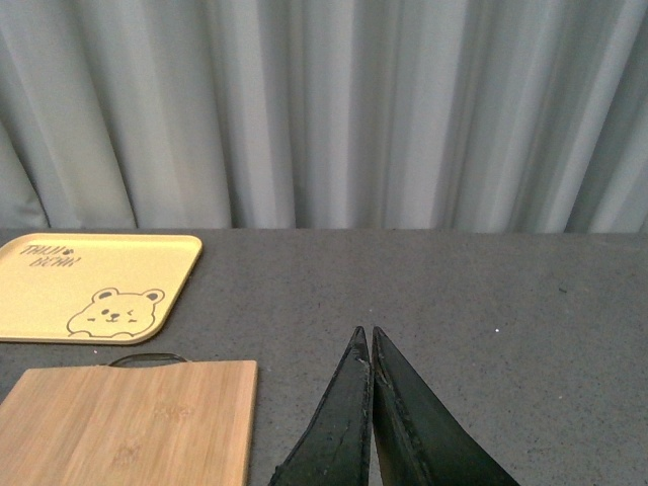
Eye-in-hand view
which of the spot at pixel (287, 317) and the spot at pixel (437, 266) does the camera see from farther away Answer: spot at pixel (437, 266)
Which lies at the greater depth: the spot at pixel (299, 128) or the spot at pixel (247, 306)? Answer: spot at pixel (299, 128)
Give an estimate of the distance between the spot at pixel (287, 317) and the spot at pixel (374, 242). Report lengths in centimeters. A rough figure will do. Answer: 22
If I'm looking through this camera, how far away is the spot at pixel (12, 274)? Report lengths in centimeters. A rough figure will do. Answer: 58
